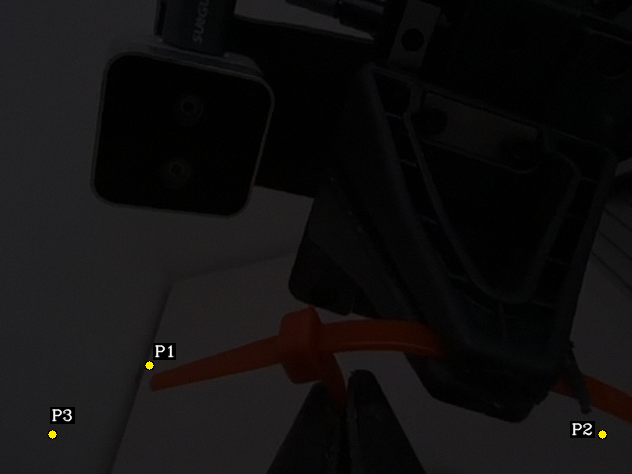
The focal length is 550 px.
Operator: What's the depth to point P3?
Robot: Around 598 mm.
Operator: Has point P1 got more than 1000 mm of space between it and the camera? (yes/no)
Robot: No.
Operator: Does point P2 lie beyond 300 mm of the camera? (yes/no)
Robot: Yes.
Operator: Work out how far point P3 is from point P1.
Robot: Around 226 mm.
